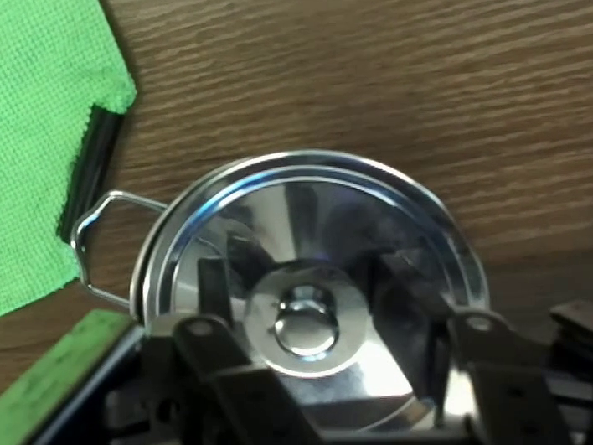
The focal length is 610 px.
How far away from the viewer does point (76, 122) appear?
0.680ft

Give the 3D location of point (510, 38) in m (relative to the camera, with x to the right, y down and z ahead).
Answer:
(0.063, -0.055, 0.197)

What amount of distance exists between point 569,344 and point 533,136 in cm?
8.8

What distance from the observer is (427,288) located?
16.2 cm

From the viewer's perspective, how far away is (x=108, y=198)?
0.213m

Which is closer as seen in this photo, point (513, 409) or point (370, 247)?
point (513, 409)

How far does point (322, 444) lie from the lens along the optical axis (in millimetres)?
85

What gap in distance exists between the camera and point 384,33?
0.651ft

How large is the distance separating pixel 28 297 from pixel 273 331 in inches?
4.01

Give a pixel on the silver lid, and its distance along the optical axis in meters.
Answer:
[332, 216], 0.185 meters

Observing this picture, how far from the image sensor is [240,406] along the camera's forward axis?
0.092 m

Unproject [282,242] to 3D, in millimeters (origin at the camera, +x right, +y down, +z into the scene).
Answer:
(-5, 6, 187)

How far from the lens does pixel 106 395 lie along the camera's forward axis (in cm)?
11.0

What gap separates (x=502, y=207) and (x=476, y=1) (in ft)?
0.211

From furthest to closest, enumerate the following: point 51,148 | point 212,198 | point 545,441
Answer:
point 51,148
point 212,198
point 545,441

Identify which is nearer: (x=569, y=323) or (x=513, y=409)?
(x=513, y=409)

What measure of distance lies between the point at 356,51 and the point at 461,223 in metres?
0.066

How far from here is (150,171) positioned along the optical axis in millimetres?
212
